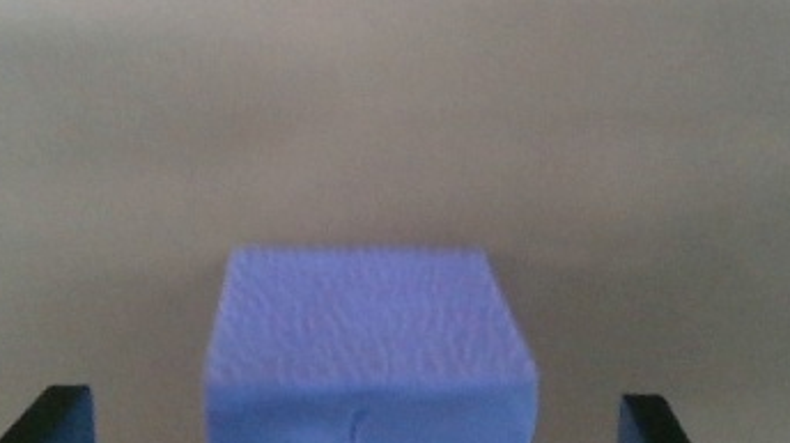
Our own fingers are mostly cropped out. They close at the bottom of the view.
**Question:** How much do I need to move up or down, in my own frame, to center the gripper on the purple block (millimetres)?
**Answer:** 18 millimetres up.

**Question:** How far to the left or right of where the gripper is pointing is the purple block (millimetres)?
**Answer:** 4 millimetres to the right.

